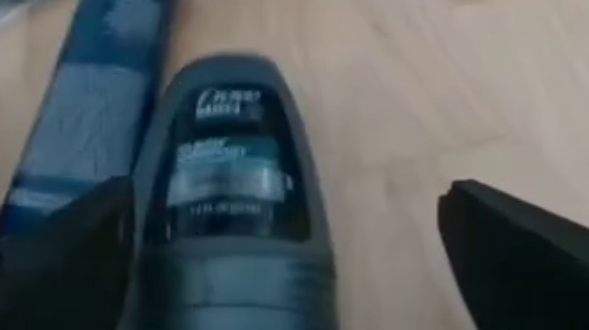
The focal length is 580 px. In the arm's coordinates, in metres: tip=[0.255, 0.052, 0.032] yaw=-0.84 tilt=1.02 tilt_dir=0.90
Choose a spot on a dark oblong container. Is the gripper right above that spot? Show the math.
Dark oblong container: pixel (236, 220)
Going straight down, the gripper lands at: (293, 218)
Gap right in the picture ≈ -0.011 m
Gap up in the picture ≈ -0.001 m
Picture right, in the arm's axes = (cos(yaw), sin(yaw)) = (cos(-0.84), sin(-0.84)) = (0.667, -0.745)
Picture up, in the arm's axes = (-sin(yaw), cos(yaw)) = (0.745, 0.667)
Move = gap right × picture right + gap up × picture up = -0.011 × (0.667, -0.745) + (-0.001) × (0.745, 0.667) = (-0.008, 0.008) m
New position = tip + move = (0.255, 0.052) + (-0.008, 0.008) = (0.247, 0.060) m
Length of the move = √((-0.008)² + 0.008²) = 0.011 m
Lined up (within 0.02 m)? 0.011 < 0.02, so yes
